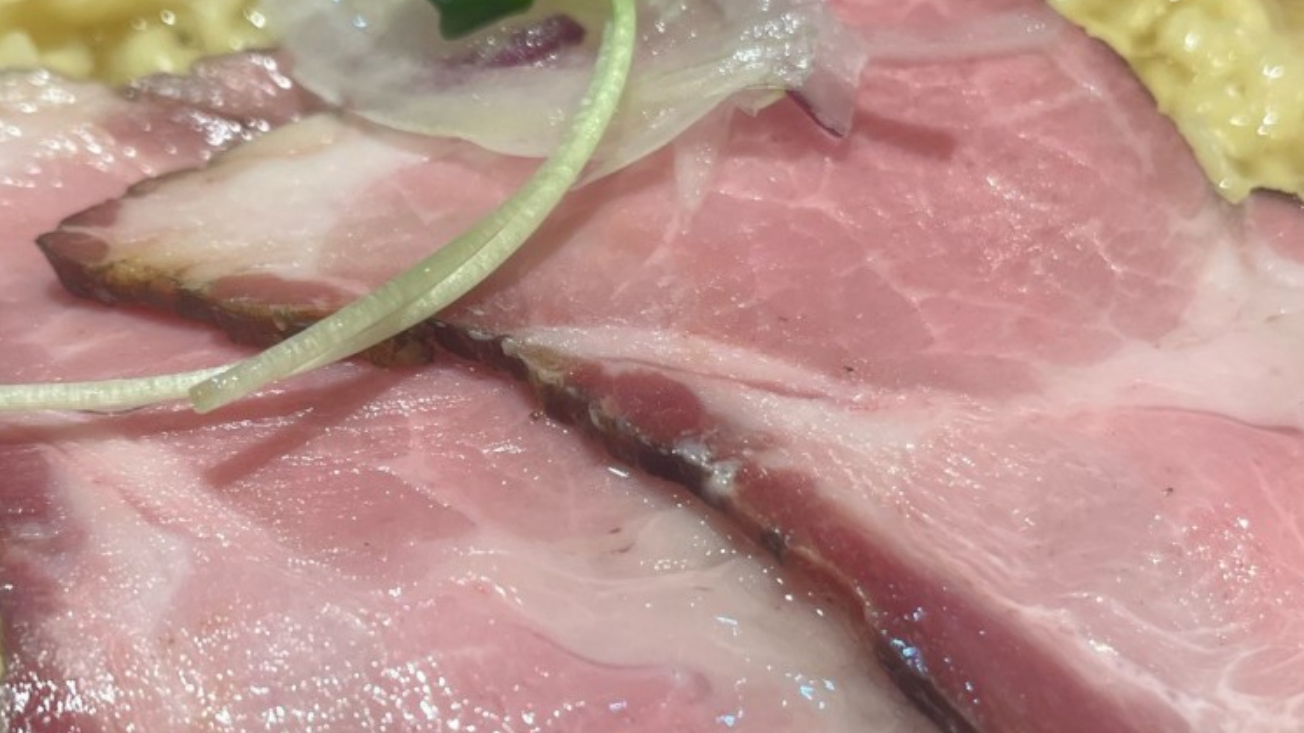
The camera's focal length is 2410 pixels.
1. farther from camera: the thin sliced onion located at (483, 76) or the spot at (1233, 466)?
thin sliced onion located at (483, 76)
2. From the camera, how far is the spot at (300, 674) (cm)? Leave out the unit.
16.2
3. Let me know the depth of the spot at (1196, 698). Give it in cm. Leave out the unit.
15.8
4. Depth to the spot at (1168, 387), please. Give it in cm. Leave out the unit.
17.2
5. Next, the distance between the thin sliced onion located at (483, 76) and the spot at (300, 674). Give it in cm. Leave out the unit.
5.6
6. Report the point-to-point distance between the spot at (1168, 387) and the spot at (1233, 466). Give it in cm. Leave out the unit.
0.8
